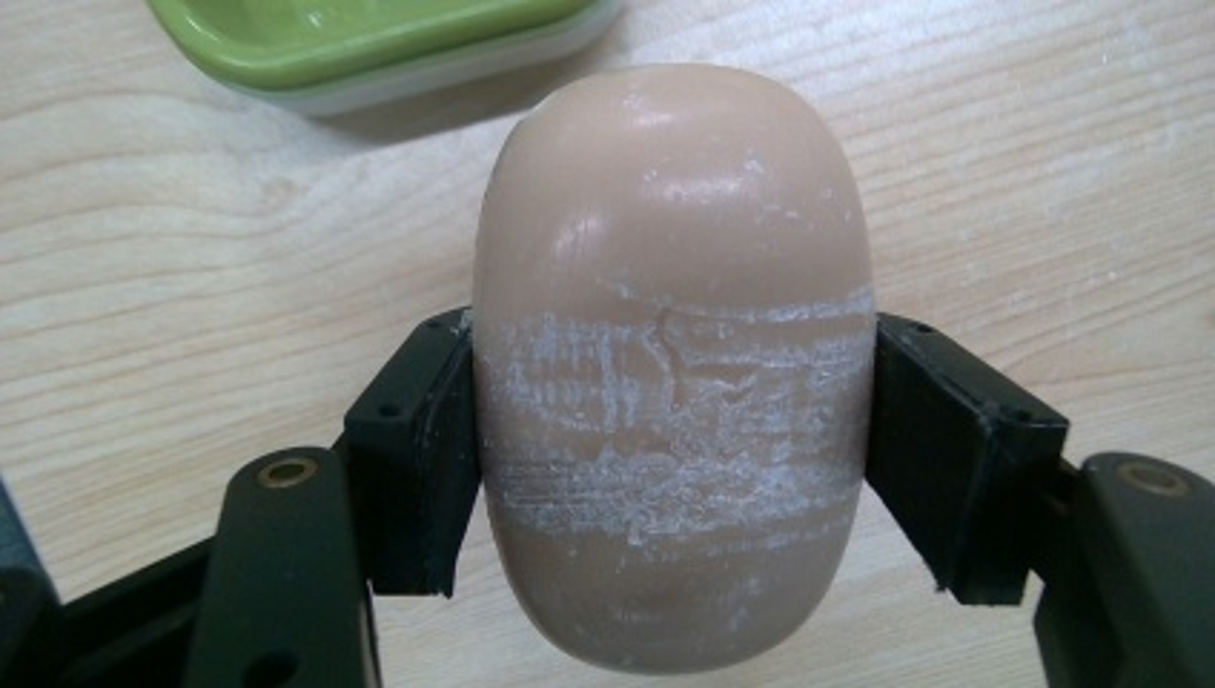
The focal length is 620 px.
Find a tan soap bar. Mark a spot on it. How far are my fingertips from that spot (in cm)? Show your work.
Where the fingertips would meet: pixel (663, 355), depth ≈ 11.2 cm
Tan soap bar: pixel (671, 293), depth ≈ 6.8 cm
Ahead = object depth − fingertip depth = 6.8 − 11.2 = -4.4 cm
Right of the fingertips ≈ -0.3 cm
Down from the fingertips ≈ -0.7 cm
Straight-line distance = √(ahead² + right² + down²) = √((-4.4)² + (-0.3)² + (-0.7)²) = 4.5 cm
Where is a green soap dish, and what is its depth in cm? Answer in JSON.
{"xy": [328, 55], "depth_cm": 11.4}
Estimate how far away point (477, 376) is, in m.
0.078
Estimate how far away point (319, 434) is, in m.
0.163
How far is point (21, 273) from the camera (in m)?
0.153
